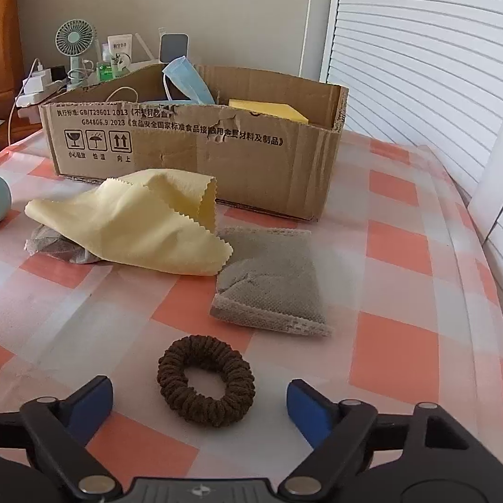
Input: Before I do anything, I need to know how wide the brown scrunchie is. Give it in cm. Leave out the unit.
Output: 4.6
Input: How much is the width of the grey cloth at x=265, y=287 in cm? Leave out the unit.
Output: 5.8
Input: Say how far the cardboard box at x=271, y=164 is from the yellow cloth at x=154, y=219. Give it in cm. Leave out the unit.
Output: 9.3
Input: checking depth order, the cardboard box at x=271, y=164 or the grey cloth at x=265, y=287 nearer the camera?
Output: grey cloth
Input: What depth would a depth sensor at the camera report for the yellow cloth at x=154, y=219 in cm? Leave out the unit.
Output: 20.3
